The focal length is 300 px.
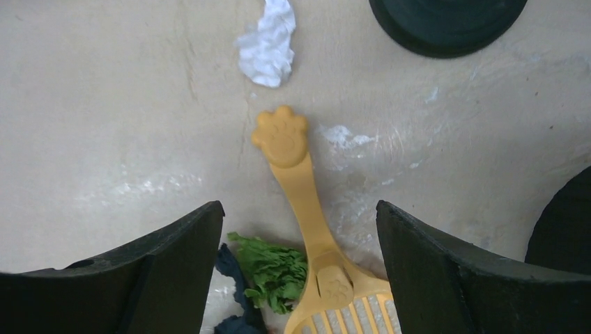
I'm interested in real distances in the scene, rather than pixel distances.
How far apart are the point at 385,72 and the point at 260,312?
195 mm

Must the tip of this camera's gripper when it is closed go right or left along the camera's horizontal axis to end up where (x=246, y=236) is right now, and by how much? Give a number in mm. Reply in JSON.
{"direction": "left", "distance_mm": 39}

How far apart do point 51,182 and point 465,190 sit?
0.307m

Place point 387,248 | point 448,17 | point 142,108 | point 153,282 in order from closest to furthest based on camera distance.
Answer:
1. point 153,282
2. point 387,248
3. point 448,17
4. point 142,108

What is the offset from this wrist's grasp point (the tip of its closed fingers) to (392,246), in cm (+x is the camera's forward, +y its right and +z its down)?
(-2.7, 3.8, 0.4)

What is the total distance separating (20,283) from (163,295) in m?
0.046

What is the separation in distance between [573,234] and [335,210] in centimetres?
15.4

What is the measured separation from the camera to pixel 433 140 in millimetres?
219

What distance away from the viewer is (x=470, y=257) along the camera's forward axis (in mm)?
81

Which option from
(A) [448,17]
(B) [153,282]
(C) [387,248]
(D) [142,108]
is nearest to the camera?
(B) [153,282]

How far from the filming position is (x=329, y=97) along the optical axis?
0.218 meters

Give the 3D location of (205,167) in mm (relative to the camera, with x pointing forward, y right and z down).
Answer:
(222, -70, -3)

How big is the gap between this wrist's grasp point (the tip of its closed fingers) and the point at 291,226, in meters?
0.077

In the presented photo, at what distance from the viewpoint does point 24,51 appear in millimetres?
218

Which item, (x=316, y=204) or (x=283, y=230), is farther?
(x=283, y=230)

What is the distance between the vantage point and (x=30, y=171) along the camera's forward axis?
0.224 m

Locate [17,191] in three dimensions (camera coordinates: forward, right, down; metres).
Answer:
(0.225, -0.213, 0.015)

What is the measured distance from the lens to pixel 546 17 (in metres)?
0.213

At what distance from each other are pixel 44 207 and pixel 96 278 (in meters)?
0.228

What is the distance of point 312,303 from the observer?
0.198m

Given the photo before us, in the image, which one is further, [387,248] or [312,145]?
[312,145]

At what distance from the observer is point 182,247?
9.8 centimetres

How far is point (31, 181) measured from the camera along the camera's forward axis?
224mm

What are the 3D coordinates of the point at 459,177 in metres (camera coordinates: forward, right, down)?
(0.220, 0.116, 0.005)

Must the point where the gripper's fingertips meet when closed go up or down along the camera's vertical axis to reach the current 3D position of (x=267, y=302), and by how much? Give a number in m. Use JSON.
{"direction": "down", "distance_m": 0.067}

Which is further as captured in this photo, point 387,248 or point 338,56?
point 338,56

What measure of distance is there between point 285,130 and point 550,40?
200mm
